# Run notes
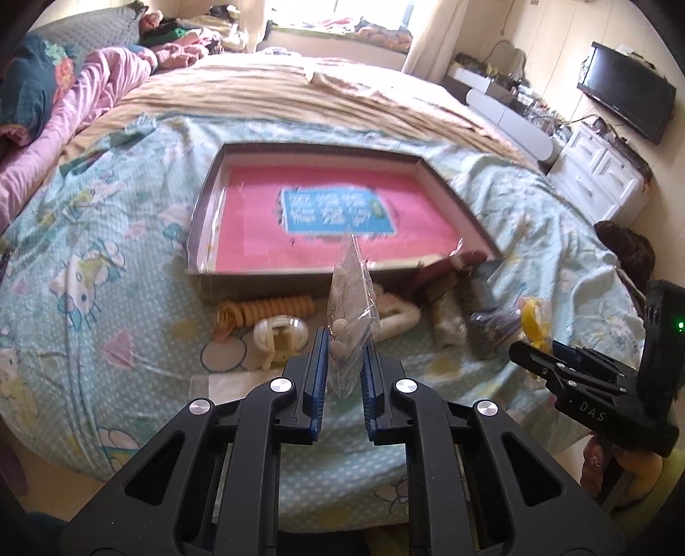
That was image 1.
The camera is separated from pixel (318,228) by 26.8 cm.
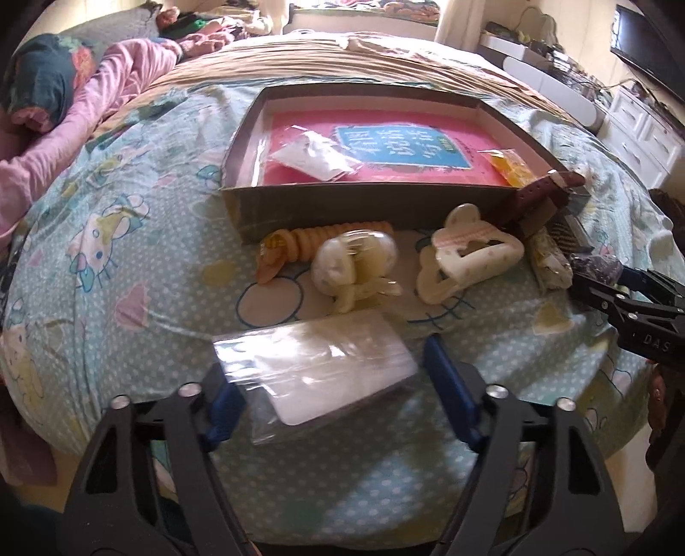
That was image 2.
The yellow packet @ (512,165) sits 20.3 cm from the camera.
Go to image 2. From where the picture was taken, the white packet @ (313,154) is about 18.9 cm away.
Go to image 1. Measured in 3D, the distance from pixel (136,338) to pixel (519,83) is 274.3 cm.
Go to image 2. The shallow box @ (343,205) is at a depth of 13.6 cm.
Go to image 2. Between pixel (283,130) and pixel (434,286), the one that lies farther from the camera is pixel (283,130).
